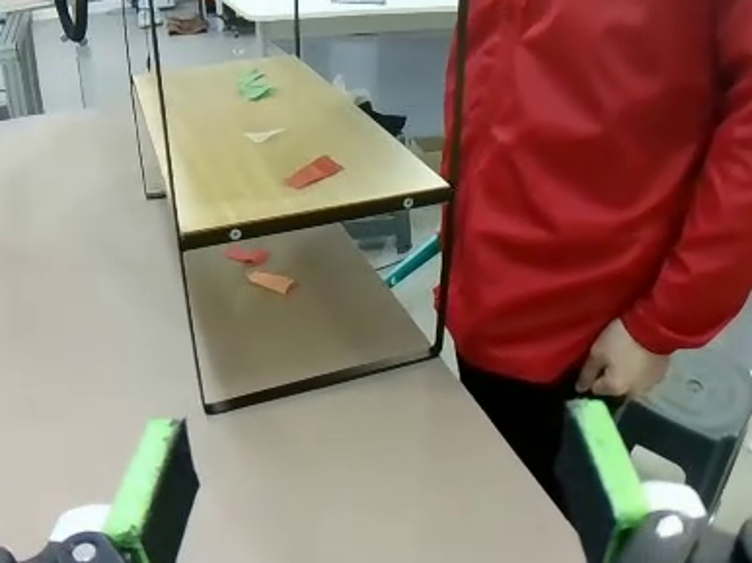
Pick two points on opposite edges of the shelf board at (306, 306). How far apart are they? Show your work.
Actual span ≈ 19.1 cm
Edges: (197, 334), (386, 287)
Span in the image = √((386 - 197)² + (334 - 287)²) = 195 px
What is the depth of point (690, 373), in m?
1.145
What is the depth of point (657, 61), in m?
0.516
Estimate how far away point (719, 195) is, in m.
0.515
